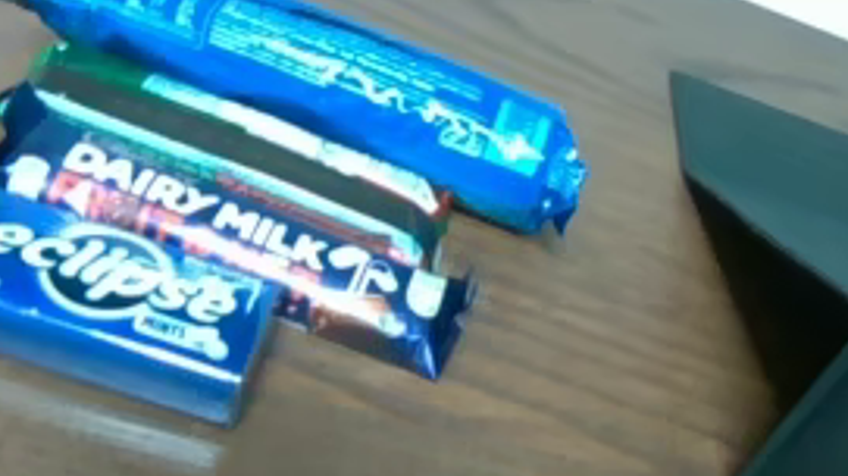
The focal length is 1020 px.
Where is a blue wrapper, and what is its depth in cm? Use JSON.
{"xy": [61, 292], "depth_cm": 24.6}
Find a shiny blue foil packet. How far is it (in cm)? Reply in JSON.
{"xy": [151, 7], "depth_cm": 30.7}
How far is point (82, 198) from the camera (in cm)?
27.4
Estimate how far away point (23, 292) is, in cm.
24.2
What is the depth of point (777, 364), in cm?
37.3
